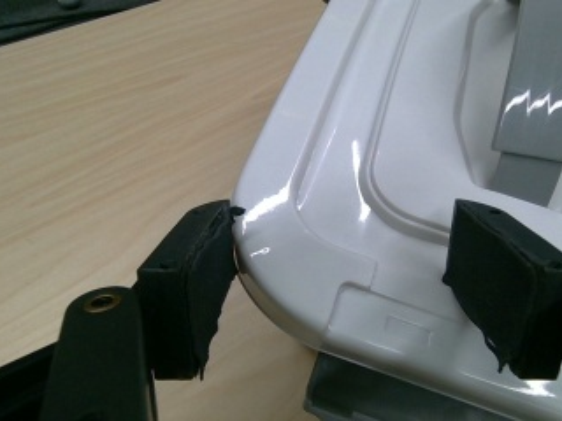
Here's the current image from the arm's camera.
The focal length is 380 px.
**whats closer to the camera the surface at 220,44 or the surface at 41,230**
the surface at 41,230

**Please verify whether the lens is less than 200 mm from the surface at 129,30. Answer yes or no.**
no

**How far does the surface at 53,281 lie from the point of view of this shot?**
around 237 mm

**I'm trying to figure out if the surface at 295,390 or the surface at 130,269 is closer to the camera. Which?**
the surface at 295,390

